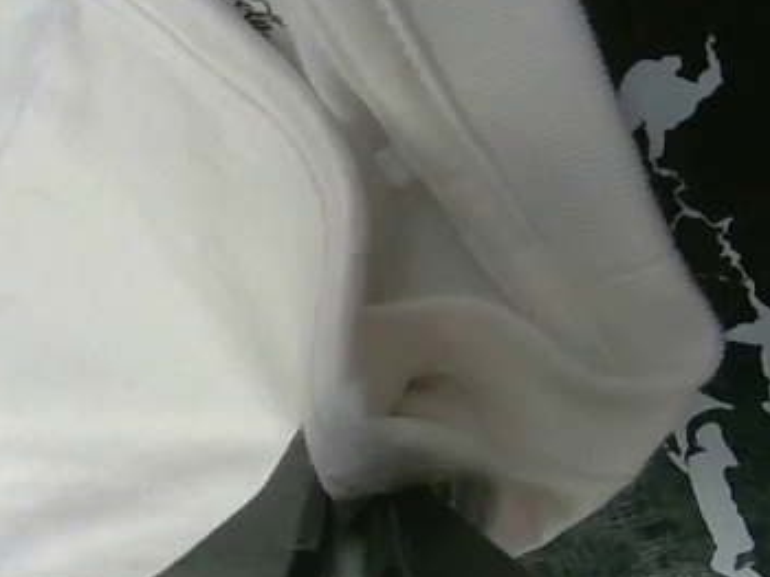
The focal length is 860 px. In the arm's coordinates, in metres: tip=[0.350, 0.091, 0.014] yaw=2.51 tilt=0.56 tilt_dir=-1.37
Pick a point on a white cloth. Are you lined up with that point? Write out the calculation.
White cloth: at (20, 252)
Spot straight below the gripper: (355, 436)
Gap right in the image ≈ -0.066 m
Gap up in the image ≈ 0.026 m
Image right, in the arm's axes = (cos(yaw), sin(yaw)) = (cos(2.51), sin(2.51)) = (-0.807, 0.590)
Image up, in the arm's axes = (-sin(yaw), cos(yaw)) = (-0.590, -0.807)
Move = gap right × image right + gap up × image up = -0.066 × (-0.807, 0.590) + 0.026 × (-0.590, -0.807) = (0.038, -0.060) m
Goal = tip + move = (0.350, 0.091) + (0.038, -0.060) = (0.388, 0.031) m
Distance to move = √(0.038² + (-0.060)²) = 0.071 m
Lined up (within 0.02 m)? 0.071 ≥ 0.02, so no
